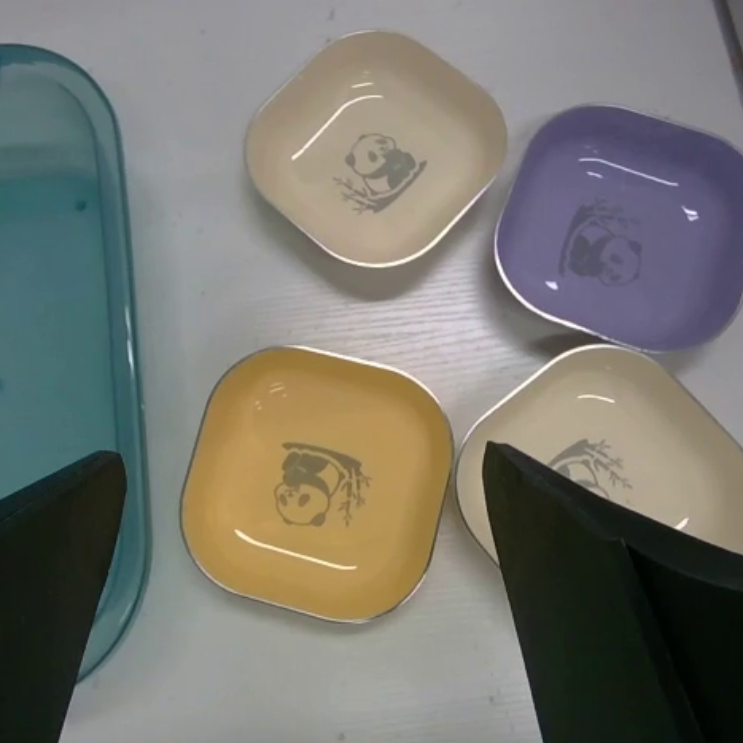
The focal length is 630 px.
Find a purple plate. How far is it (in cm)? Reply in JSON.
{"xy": [630, 226], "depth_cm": 39.8}
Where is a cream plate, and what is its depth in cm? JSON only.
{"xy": [602, 416], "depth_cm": 37.7}
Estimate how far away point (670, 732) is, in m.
0.071
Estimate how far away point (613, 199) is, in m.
0.402
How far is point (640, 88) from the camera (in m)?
0.419
